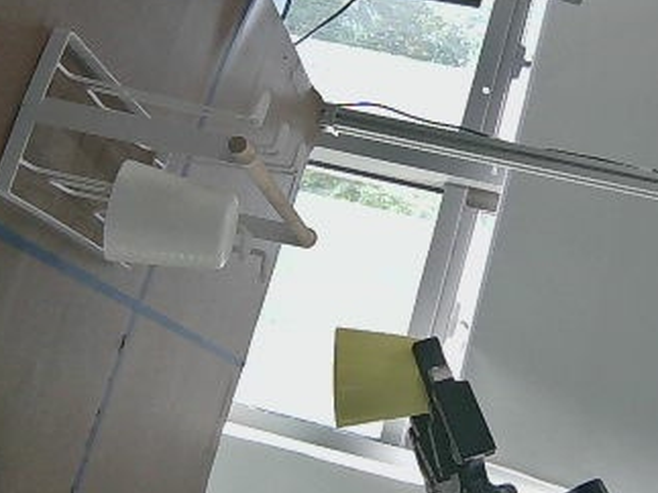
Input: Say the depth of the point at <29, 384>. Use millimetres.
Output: approximately 814 mm
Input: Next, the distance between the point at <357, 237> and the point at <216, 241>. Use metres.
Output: approximately 2.187 m
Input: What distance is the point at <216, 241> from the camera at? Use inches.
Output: approximately 27.4 in
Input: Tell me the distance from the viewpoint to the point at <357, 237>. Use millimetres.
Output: approximately 2876 mm
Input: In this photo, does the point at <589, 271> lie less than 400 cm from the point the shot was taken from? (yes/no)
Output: yes
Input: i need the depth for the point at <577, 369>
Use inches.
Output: approximately 96.3 in
